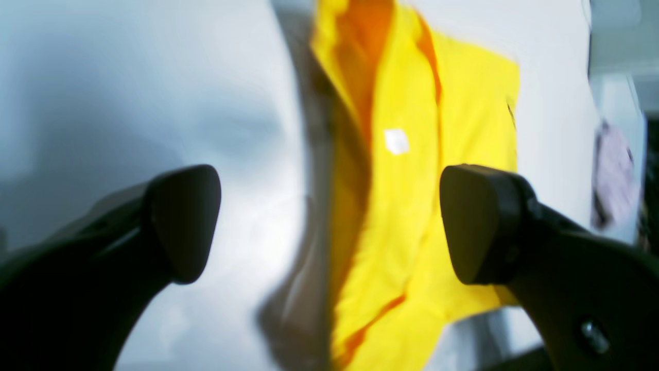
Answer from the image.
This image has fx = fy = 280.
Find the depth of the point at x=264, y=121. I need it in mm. 143
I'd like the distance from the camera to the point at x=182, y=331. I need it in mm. 125
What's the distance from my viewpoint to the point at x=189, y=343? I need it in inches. 5.0
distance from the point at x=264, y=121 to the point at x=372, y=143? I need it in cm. 5.9
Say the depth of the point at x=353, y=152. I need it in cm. 16.0
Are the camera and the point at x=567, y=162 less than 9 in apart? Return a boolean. False
